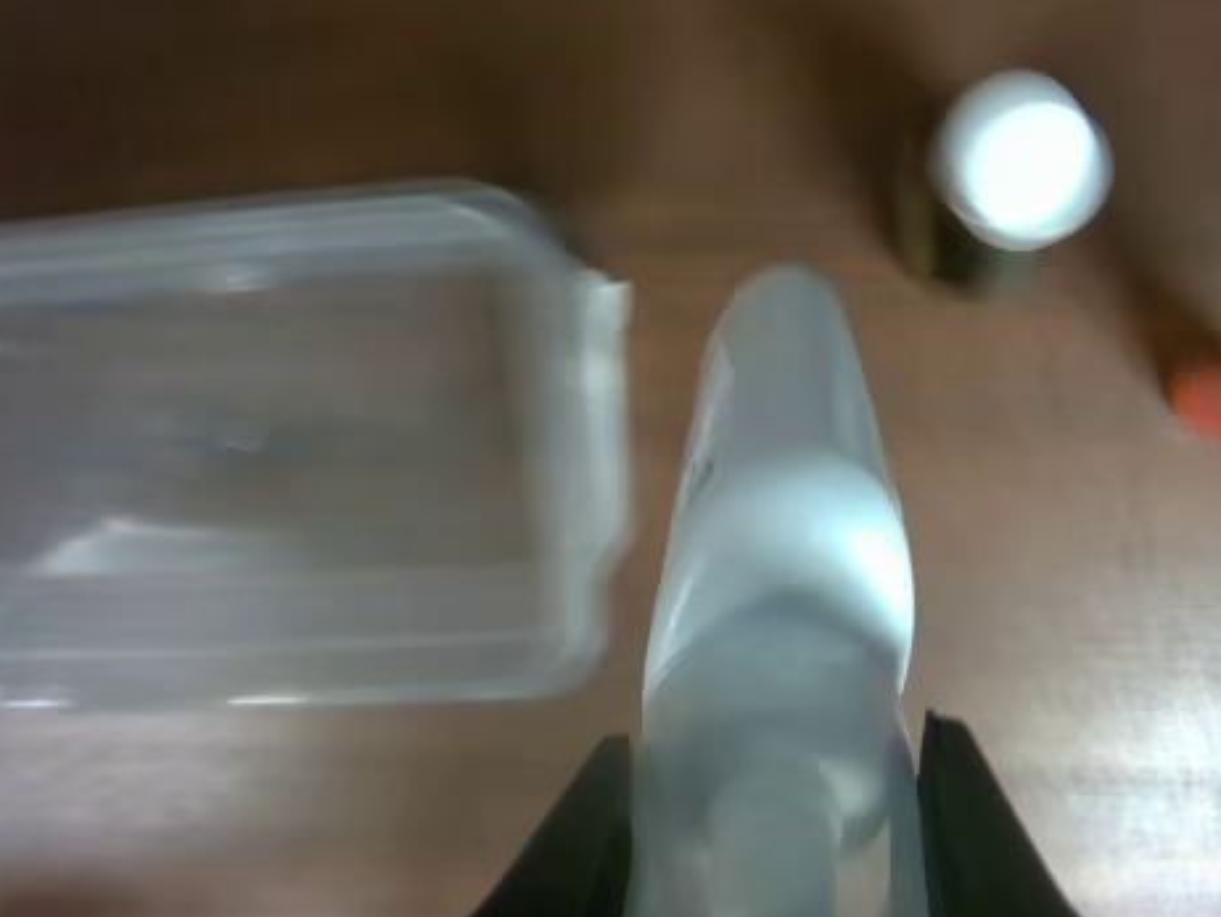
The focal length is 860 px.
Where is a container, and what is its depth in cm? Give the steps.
Pixel: (262, 490)
Edges: (254, 201), (259, 703)
Size in the image = √((259 - 254)² + (703 - 201)²) = 502 px
Physical size ≈ 20.1 cm
Distance = focal length × physical size / size in the image = 860 × 20.1 / 502 = 34.4 cm
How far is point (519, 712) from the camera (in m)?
0.341
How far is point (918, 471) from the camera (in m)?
0.307
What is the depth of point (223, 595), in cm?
34.6
